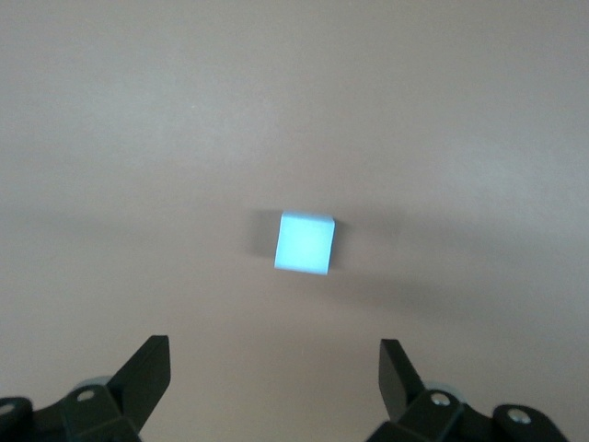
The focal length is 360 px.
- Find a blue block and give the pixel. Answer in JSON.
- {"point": [304, 244]}
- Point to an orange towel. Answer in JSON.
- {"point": null}
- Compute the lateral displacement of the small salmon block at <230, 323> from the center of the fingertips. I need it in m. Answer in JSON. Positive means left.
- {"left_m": null}
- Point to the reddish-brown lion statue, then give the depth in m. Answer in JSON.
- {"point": null, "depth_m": null}
